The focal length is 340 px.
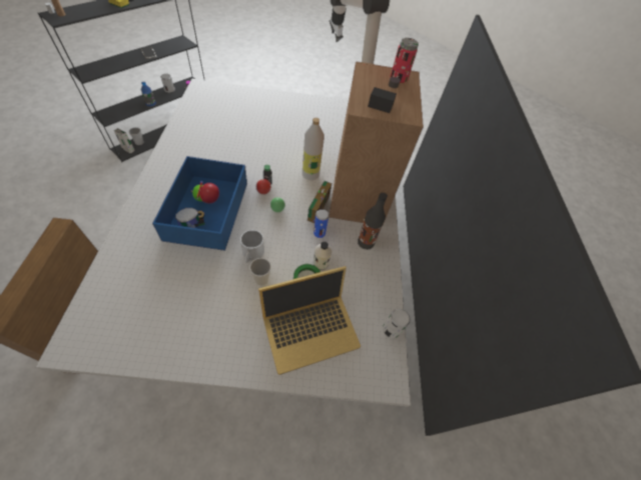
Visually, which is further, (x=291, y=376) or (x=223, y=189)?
(x=223, y=189)

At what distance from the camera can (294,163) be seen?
5.543 feet

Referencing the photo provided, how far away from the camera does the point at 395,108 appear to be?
3.681 ft

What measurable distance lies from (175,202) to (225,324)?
22.94 inches

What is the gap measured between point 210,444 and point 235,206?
1.101m

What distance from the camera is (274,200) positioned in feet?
4.774

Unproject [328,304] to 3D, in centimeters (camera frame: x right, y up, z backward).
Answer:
(2.8, -24.1, -125.9)

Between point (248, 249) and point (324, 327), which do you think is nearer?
point (324, 327)

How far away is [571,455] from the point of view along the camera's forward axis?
1669mm

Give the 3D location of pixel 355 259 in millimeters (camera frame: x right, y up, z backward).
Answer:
(143, -81, -1400)

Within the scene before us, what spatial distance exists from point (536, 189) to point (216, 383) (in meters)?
1.175

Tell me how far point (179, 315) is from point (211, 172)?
67.0cm

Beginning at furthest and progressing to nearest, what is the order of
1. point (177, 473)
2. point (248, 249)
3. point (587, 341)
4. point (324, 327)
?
1. point (177, 473)
2. point (248, 249)
3. point (324, 327)
4. point (587, 341)

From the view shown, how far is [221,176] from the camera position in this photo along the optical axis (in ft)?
5.089

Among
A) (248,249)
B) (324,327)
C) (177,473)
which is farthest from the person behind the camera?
(177,473)

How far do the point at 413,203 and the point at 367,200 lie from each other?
101.9cm

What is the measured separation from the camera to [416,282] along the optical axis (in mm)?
2053

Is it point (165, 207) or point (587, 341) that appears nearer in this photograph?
point (587, 341)

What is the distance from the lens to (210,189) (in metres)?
1.382

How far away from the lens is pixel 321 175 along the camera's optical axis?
65.32 inches

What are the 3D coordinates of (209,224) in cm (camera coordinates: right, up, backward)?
(-46.8, 6.6, -142.6)

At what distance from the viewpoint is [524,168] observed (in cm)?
111.6

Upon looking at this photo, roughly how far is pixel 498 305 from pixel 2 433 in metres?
2.153
